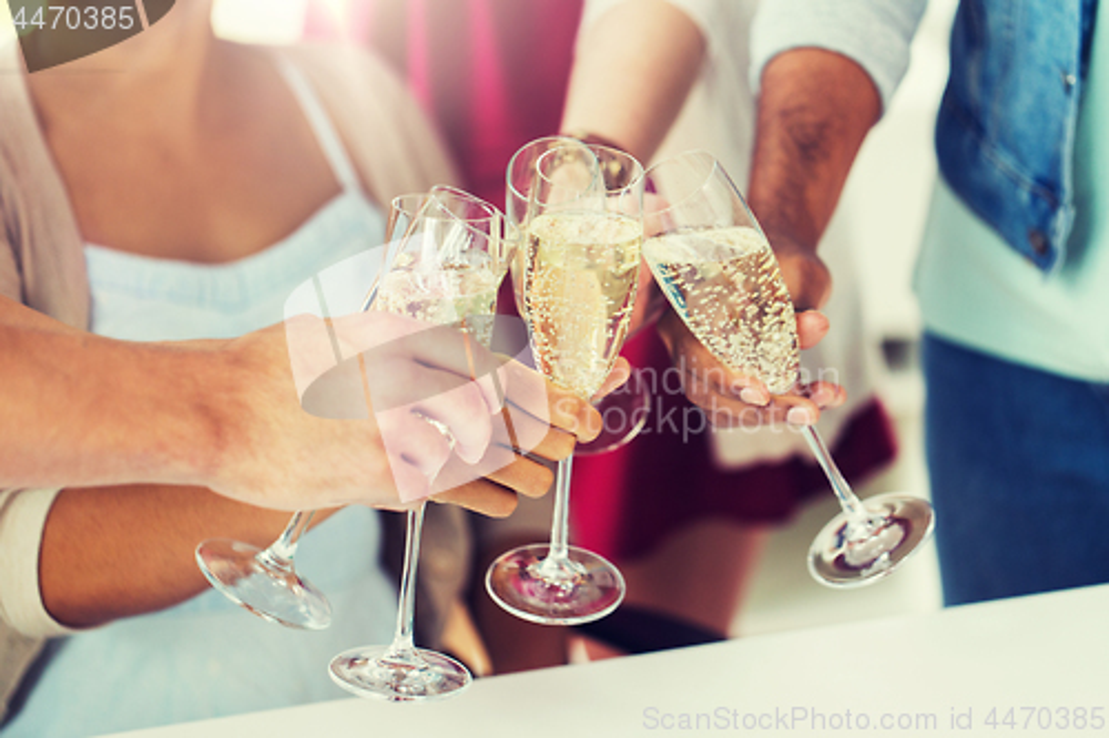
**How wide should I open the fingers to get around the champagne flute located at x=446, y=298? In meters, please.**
0.063

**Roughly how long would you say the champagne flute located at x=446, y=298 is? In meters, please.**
0.213

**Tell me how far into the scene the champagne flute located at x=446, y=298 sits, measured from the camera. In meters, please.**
0.463

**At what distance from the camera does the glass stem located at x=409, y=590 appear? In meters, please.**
0.508

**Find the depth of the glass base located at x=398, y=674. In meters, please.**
0.499

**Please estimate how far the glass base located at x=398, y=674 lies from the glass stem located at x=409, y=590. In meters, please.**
0.037

